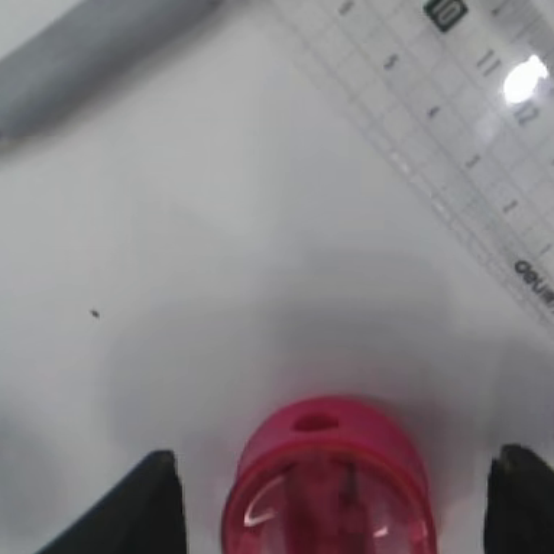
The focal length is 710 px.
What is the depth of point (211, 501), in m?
0.138
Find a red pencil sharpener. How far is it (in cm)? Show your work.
Location: (329, 522)
Endpoints: (222, 530), (430, 502)
Span in pixels = √((430 - 222)² + (530 - 502)²) = 210 px
True span ≈ 3.5 cm
Depth = focal length · true span / span in pixels = 710 · 3.5 / 210 = 11.8 cm
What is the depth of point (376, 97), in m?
0.113
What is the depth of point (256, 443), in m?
0.123
